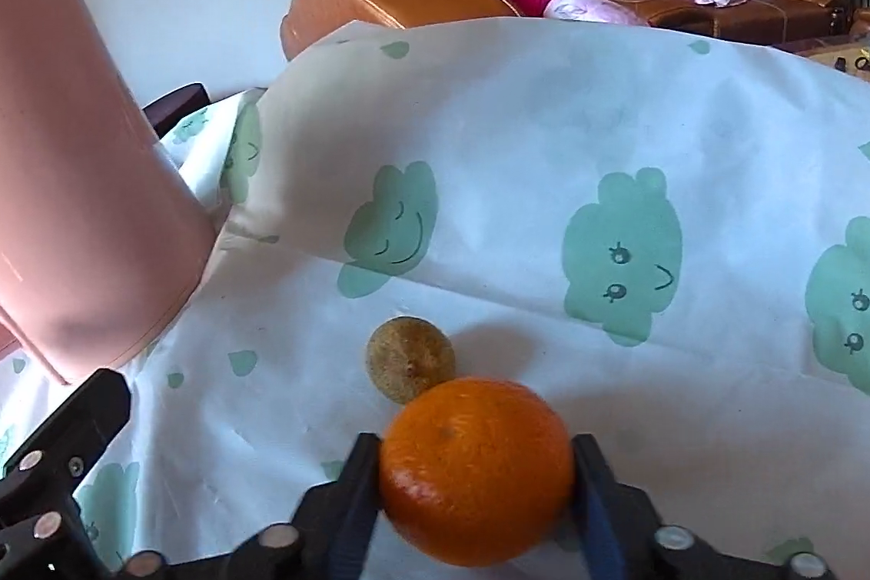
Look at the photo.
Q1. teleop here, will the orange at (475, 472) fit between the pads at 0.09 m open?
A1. Yes

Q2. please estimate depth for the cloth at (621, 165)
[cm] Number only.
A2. 15.8

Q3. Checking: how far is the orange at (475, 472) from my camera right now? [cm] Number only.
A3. 9.4

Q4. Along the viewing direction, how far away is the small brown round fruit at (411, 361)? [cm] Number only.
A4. 13.1

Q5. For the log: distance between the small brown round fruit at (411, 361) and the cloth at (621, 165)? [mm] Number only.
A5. 102

